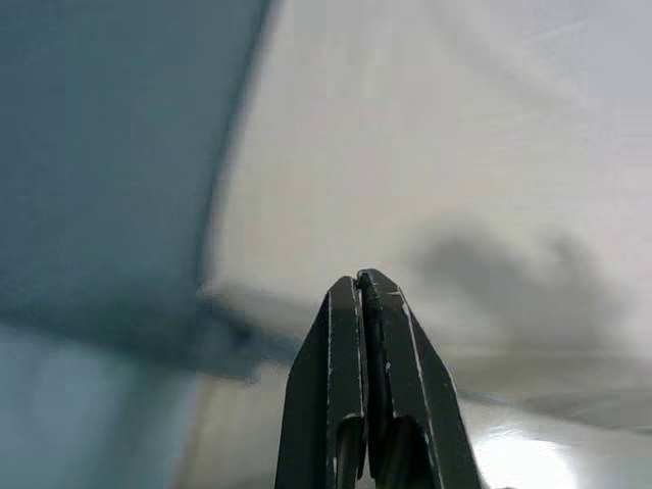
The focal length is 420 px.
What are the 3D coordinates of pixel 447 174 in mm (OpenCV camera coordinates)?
(115, -67, 393)

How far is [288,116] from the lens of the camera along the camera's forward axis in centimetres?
45.8

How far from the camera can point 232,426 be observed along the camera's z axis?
799 mm

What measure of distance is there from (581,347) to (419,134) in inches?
9.36

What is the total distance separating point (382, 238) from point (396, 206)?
3.4 centimetres

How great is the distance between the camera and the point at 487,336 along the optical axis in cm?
34.4

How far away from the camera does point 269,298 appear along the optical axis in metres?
0.400

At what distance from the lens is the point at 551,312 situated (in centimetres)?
33.2

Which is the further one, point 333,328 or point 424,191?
point 424,191

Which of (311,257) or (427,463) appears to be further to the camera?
(311,257)

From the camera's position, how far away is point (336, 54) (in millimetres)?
482

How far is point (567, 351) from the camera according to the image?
329 millimetres

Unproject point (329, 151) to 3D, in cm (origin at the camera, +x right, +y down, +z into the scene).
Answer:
(0.3, -9.6, 43.1)

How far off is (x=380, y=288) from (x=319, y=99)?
40.7cm

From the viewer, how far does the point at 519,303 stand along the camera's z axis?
1.111 ft

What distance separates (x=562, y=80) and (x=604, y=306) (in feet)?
0.748

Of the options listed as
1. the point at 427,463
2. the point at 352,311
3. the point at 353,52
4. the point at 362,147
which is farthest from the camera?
the point at 353,52

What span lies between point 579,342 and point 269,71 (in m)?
0.421

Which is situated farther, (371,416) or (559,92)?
(559,92)

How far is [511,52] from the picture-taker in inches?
17.15

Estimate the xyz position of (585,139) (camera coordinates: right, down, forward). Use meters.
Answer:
(0.237, -0.096, 0.378)

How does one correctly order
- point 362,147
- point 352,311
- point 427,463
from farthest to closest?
point 362,147, point 352,311, point 427,463

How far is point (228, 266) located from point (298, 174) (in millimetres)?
117
